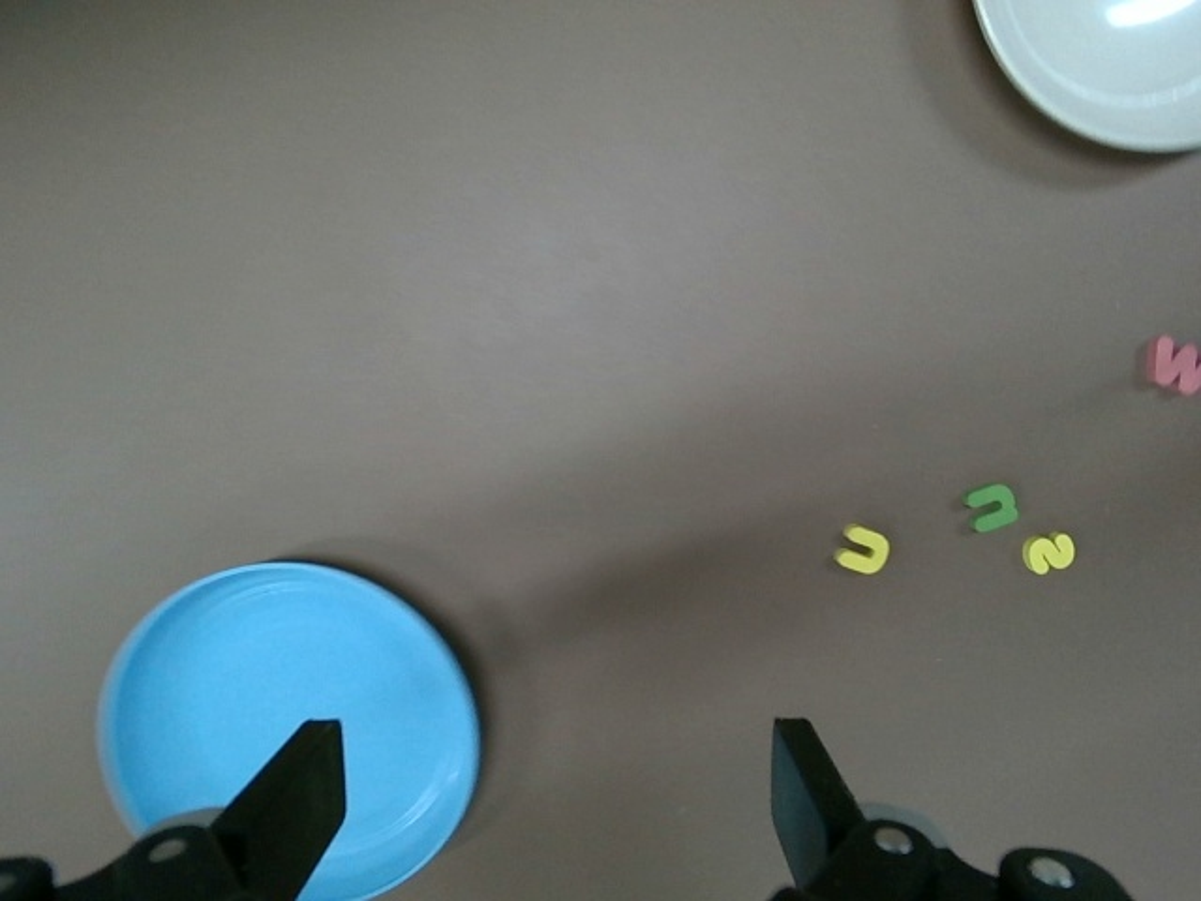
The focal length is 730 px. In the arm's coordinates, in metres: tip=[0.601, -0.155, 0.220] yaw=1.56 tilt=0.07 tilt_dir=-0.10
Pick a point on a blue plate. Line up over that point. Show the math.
Blue plate: pixel (265, 648)
Spot straight below the gripper: (590, 506)
Gap right in the image: about -0.179 m
Gap up in the image: about -0.075 m
Image right, in the arm's axes = (cos(yaw), sin(yaw)) = (cos(1.56), sin(1.56)) = (0.011, 1.000)
Image up, in the arm's axes = (-sin(yaw), cos(yaw)) = (-1.000, 0.011)
Move = gap right * image right + gap up * image up = -0.179 * (0.011, 1.000) + (-0.075) * (-1.000, 0.011) = (0.073, -0.180) m
New position = tip + move = (0.601, -0.155) + (0.073, -0.180) = (0.674, -0.335) m
Length of the move = sqrt(0.073^2 + (-0.180)^2) = 0.194 m
Lined up already (within 0.02 m)? 0.194 >= 0.02, so no
